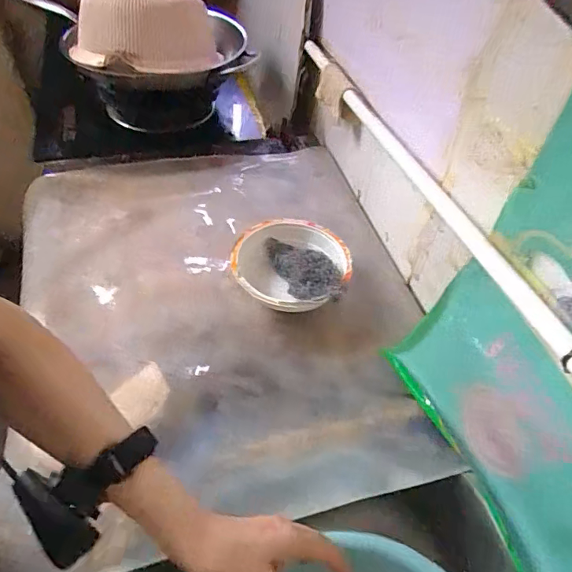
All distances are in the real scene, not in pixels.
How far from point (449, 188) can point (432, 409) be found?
0.25 metres

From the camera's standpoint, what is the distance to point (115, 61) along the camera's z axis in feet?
2.59

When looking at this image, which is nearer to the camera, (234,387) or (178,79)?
(234,387)

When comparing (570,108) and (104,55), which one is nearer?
(570,108)

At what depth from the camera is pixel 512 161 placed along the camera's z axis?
406mm

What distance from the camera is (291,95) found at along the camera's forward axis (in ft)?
3.23

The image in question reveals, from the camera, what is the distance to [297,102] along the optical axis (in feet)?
3.22

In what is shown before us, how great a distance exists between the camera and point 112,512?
1.426ft

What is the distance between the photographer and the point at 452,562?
466mm

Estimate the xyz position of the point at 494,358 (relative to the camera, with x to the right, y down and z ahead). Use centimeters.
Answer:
(20.5, 7.1, 45.3)

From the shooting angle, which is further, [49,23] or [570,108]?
[49,23]

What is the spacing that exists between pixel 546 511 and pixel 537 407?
9.8cm

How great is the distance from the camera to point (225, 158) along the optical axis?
0.82m

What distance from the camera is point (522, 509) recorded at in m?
0.44

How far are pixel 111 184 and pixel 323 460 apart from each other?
0.58 m

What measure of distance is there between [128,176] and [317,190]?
329mm

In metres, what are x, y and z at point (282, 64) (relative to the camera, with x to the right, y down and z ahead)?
(-0.008, -0.457, 0.929)

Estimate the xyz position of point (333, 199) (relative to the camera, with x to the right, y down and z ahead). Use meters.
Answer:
(0.081, -0.149, 0.783)

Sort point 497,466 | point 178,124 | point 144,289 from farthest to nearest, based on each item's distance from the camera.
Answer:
point 178,124 → point 144,289 → point 497,466

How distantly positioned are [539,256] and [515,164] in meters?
0.09

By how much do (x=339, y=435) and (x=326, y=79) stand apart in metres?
0.54

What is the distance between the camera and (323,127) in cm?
82.3

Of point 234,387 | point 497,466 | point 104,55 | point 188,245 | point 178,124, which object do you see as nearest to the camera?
point 497,466
